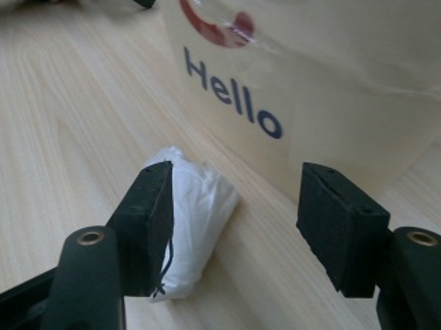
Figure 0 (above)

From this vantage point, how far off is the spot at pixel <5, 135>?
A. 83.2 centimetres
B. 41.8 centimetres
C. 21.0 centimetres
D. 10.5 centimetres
C. 21.0 centimetres
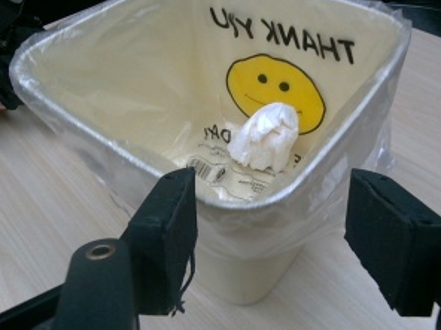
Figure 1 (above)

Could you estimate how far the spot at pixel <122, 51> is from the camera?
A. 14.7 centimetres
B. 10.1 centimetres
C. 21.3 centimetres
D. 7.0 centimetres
C. 21.3 centimetres
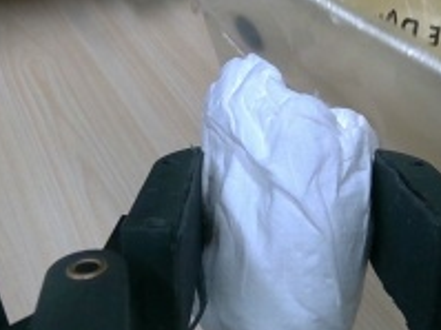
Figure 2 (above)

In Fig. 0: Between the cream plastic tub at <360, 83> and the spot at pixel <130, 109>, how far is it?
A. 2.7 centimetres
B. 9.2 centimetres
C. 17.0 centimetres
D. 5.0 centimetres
C. 17.0 centimetres
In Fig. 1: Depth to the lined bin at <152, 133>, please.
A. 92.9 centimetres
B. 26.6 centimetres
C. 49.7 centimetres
B. 26.6 centimetres
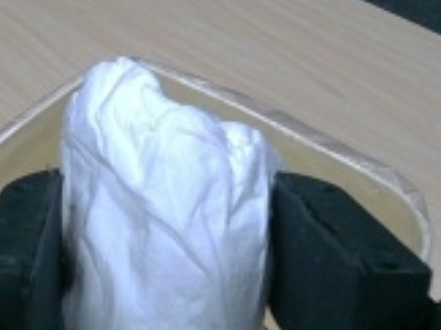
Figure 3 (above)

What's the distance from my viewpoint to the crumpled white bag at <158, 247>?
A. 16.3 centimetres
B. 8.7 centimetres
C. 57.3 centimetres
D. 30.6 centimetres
B. 8.7 centimetres
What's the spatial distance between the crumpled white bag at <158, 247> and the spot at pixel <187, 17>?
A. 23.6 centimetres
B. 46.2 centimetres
B. 46.2 centimetres
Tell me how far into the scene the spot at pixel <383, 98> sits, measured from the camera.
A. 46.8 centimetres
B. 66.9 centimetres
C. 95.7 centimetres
A. 46.8 centimetres
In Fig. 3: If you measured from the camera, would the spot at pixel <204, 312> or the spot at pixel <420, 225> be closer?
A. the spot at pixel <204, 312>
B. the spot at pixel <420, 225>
A. the spot at pixel <204, 312>
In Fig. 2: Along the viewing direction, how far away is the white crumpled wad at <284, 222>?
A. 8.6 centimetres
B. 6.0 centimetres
A. 8.6 centimetres
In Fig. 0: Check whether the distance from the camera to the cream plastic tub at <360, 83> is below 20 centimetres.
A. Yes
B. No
A. Yes
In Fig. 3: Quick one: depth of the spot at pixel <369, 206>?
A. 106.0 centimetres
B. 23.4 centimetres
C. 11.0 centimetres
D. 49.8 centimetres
B. 23.4 centimetres
